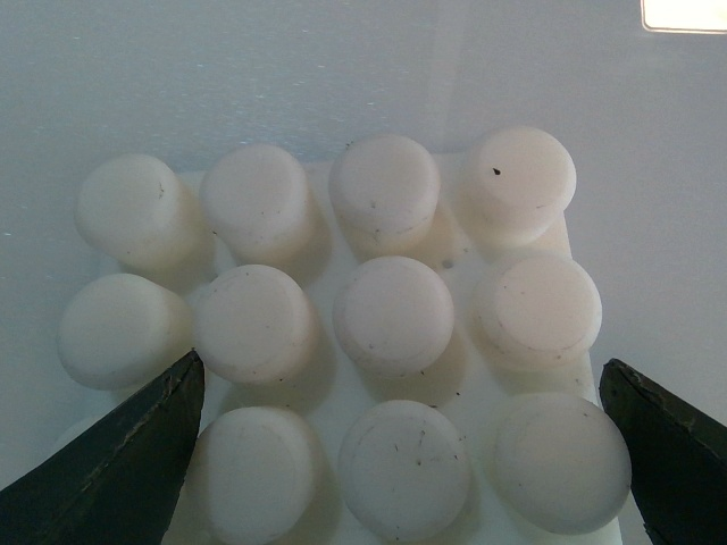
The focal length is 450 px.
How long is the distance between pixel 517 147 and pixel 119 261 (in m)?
0.100

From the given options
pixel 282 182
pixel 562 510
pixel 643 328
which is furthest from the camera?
pixel 643 328

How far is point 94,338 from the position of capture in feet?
0.310

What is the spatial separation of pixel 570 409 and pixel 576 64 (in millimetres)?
120

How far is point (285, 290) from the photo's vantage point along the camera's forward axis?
0.094 m

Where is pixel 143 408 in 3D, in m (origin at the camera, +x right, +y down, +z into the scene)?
(-0.039, 0.023, 0.079)

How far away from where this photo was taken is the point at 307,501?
0.085m

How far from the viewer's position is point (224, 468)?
84 mm

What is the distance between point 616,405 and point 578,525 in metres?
0.028

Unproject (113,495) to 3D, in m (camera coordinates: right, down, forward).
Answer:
(-0.038, 0.033, 0.068)

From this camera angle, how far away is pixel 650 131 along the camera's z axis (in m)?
0.140

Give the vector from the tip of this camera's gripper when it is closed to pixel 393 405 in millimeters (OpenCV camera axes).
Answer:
(-2, 2, -14)

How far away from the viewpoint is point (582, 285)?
9.0 cm

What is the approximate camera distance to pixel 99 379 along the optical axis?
0.093m

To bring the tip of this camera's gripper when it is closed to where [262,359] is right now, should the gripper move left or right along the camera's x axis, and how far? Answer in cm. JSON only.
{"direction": "left", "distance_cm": 2.8}

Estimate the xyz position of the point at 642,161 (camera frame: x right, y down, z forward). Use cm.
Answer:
(8.5, -3.6, 13.7)

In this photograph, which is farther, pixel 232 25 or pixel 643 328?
pixel 232 25

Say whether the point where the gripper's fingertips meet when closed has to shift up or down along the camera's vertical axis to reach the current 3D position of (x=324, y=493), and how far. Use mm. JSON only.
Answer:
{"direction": "down", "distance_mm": 24}

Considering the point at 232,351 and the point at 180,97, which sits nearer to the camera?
the point at 232,351

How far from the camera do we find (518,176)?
9.8 centimetres

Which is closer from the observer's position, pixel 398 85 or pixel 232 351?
pixel 232 351

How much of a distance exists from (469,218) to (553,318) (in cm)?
3.4

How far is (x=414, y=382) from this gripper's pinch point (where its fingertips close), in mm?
6

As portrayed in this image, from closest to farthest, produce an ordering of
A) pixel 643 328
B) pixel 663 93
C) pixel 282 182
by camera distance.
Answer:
pixel 282 182
pixel 643 328
pixel 663 93

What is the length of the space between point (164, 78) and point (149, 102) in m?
0.010

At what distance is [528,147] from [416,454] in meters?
0.069

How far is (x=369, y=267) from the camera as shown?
0.095 m
